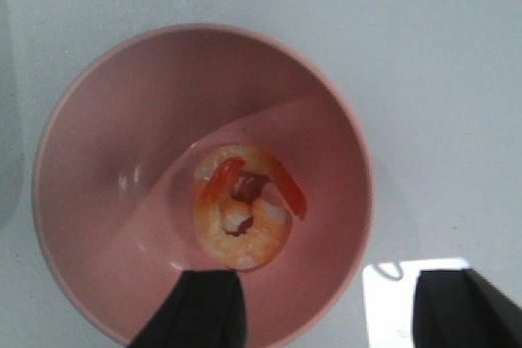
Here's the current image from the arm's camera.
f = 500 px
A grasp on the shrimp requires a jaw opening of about 54 mm.
